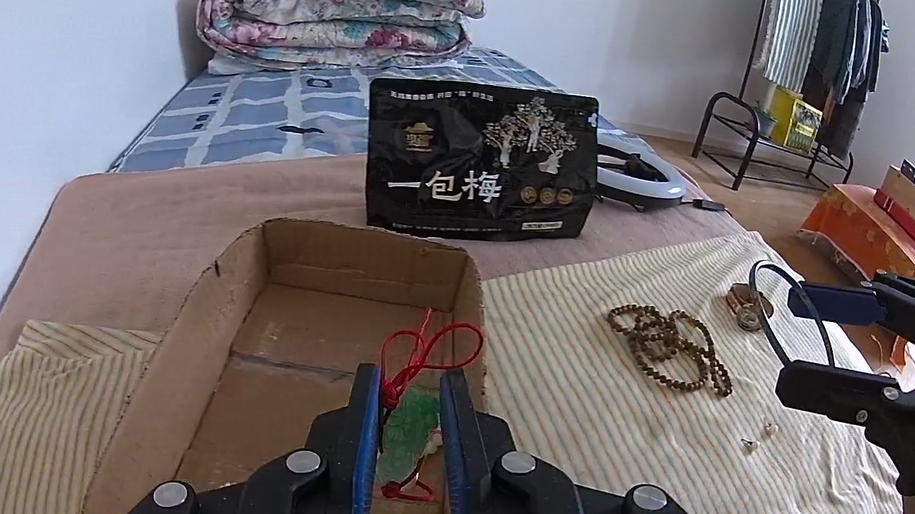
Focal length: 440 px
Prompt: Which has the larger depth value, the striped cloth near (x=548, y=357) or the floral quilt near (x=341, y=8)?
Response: floral quilt

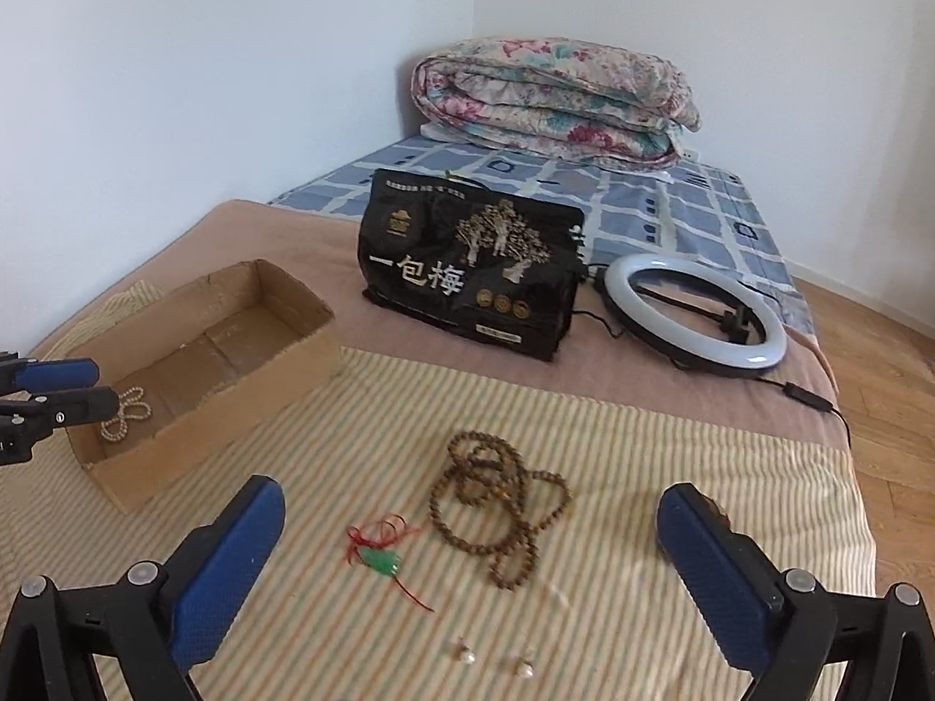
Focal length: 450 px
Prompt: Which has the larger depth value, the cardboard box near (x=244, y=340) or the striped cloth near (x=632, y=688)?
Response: cardboard box

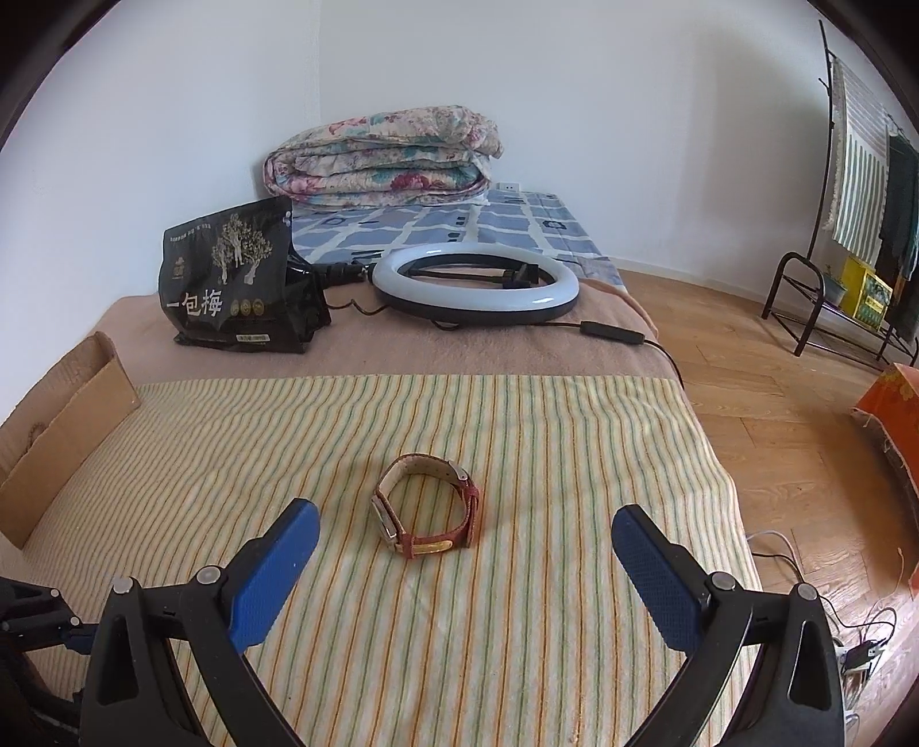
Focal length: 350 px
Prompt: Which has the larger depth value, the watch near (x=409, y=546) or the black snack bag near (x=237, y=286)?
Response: black snack bag

